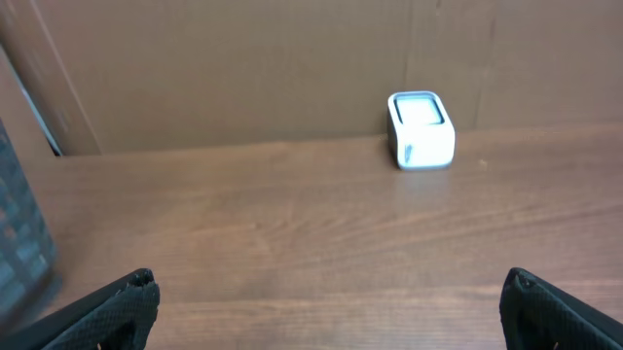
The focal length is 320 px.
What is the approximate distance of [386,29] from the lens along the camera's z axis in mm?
548

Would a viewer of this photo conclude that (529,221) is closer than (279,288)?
No

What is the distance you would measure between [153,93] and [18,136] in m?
0.288

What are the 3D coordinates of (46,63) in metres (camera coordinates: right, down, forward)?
(-0.517, -0.217, 0.606)

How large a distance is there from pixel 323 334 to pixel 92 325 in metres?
0.244

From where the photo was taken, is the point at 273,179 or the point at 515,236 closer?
the point at 515,236

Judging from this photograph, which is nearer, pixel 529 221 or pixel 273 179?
pixel 529 221

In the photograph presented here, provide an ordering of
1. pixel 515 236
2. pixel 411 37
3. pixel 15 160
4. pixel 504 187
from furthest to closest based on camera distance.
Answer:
1. pixel 411 37
2. pixel 504 187
3. pixel 515 236
4. pixel 15 160

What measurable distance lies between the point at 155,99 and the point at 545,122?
789 millimetres

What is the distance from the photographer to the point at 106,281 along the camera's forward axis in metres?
0.351

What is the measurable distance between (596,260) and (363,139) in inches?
15.41

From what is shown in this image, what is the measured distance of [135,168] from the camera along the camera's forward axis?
58.2 centimetres

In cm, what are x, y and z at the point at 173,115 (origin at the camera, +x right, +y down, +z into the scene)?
(-28.9, -12.5, 65.1)

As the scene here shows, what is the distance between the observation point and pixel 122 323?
0.263 ft

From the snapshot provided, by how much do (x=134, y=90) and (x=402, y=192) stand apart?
0.550m

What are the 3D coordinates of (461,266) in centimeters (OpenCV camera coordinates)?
(15.9, 9.8, 33.6)

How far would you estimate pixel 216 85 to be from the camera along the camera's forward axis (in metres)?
0.613

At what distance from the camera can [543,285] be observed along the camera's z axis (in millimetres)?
79

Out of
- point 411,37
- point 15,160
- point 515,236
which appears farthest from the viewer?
point 411,37

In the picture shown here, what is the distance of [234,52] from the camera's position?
22.77 inches

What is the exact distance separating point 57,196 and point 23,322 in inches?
10.54

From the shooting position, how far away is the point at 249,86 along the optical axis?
0.612 metres

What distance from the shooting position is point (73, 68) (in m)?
0.609
